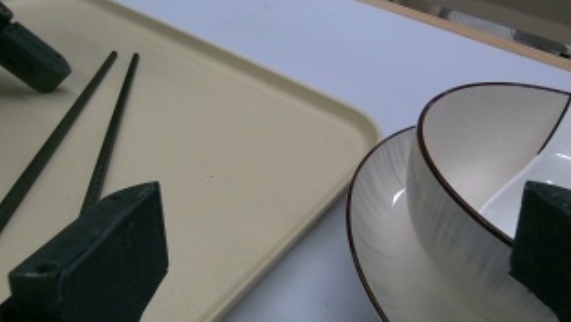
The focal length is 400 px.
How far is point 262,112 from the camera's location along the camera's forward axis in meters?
0.266

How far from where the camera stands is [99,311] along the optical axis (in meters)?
0.067

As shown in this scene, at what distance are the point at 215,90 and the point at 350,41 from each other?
0.153 m

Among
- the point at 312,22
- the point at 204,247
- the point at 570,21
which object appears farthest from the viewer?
the point at 570,21

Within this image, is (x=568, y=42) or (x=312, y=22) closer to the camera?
(x=312, y=22)

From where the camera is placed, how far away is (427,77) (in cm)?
32.4

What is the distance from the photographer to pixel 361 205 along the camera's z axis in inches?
6.90

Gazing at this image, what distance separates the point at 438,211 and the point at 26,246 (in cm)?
17.0

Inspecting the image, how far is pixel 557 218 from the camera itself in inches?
3.02

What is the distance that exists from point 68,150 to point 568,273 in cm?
23.3

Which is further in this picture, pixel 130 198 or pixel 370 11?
pixel 370 11

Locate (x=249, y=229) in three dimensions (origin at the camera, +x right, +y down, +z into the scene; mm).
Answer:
(-17, 33, 188)

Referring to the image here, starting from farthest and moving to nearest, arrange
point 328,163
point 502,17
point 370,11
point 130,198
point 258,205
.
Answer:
1. point 502,17
2. point 370,11
3. point 328,163
4. point 258,205
5. point 130,198

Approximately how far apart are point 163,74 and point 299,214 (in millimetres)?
165

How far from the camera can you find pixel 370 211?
0.179 m

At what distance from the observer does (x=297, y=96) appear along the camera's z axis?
0.912ft

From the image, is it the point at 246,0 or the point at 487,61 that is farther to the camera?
the point at 246,0

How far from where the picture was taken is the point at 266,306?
162 millimetres

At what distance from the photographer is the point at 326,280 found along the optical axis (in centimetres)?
17.3

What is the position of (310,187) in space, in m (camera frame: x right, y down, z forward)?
(0.013, 0.014, 0.213)

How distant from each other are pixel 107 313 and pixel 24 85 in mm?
261

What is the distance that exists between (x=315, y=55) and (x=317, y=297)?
0.230 meters

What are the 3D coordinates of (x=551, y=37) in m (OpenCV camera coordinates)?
(0.794, -0.369, 1.153)
